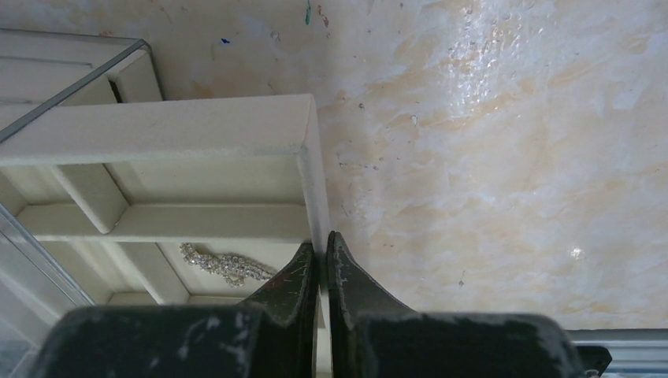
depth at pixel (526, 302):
29.5cm
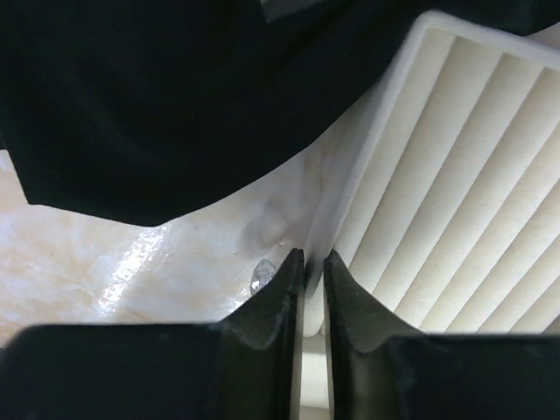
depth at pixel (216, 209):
16.2cm
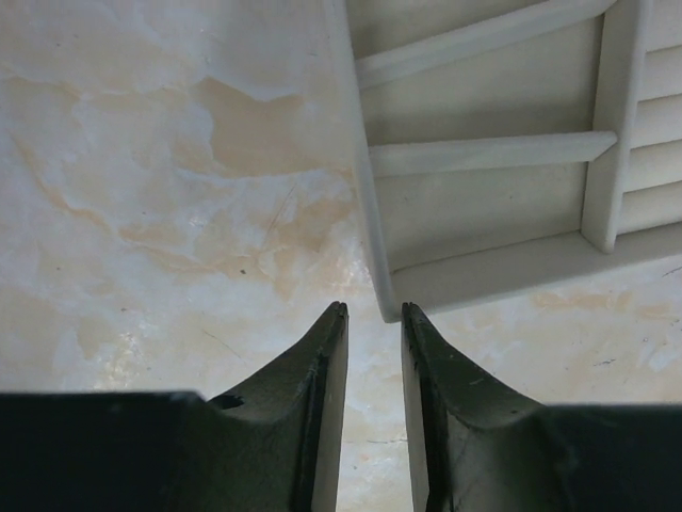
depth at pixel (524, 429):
3.9cm
